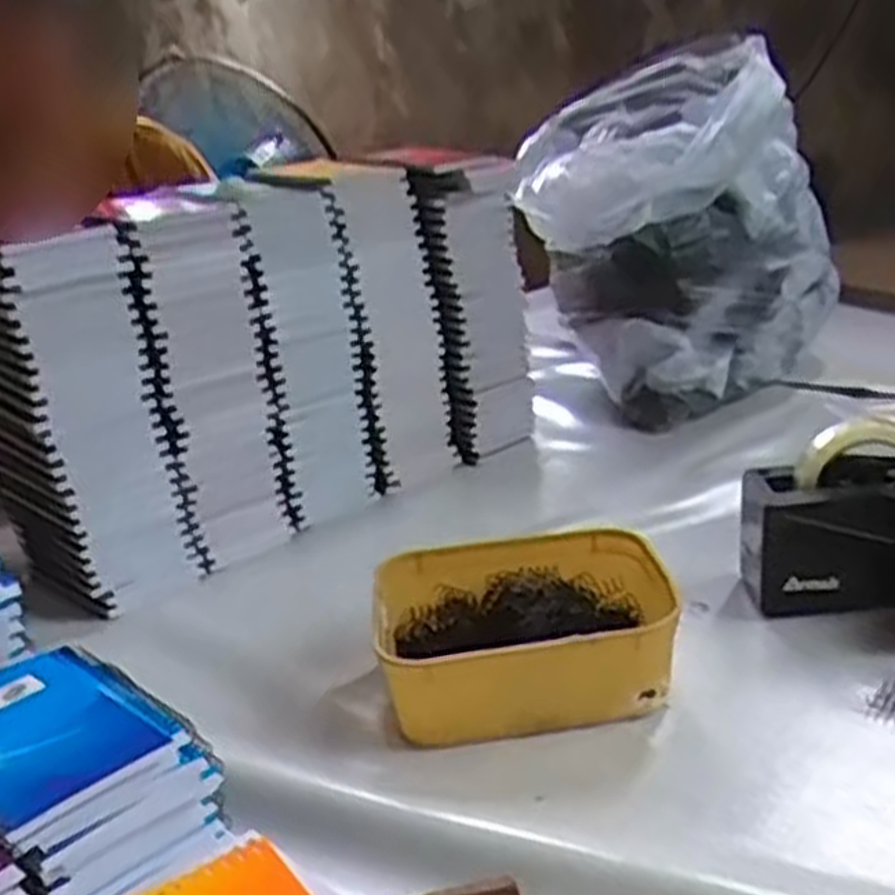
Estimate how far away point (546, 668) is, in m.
0.70
